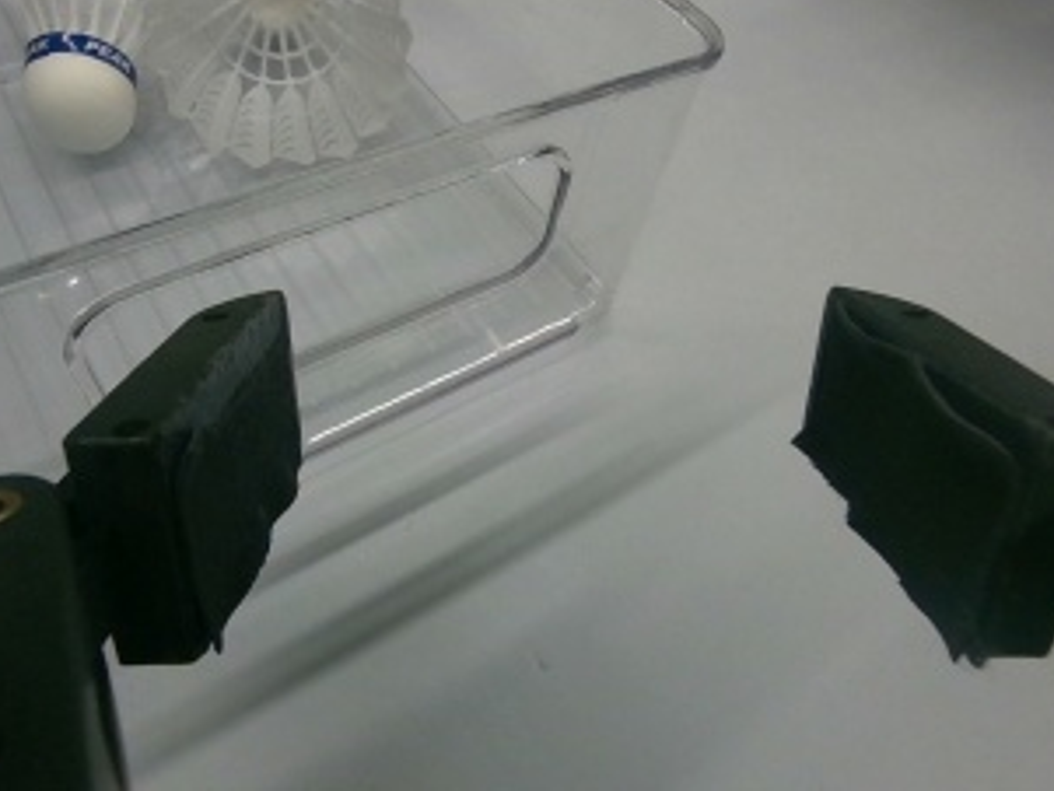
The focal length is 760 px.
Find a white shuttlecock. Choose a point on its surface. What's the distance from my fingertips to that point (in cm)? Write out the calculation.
Where the fingertips would meet: pixel (534, 338), depth: about 10.8 cm
White shuttlecock: pixel (274, 50), depth: about 22.5 cm
Ahead = object depth - fingertip depth = 22.5 - 10.8 = 11.7 cm
Right of the fingertips: about -7.2 cm
Down from the fingertips: about -9.1 cm
Distance = sqrt(ahead^2 + right^2 + down^2) = sqrt(11.7^2 + (-7.2)^2 + (-9.1)^2) = 16.5 cm
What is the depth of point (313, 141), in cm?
21.4
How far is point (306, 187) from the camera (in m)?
0.108
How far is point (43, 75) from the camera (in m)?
0.184
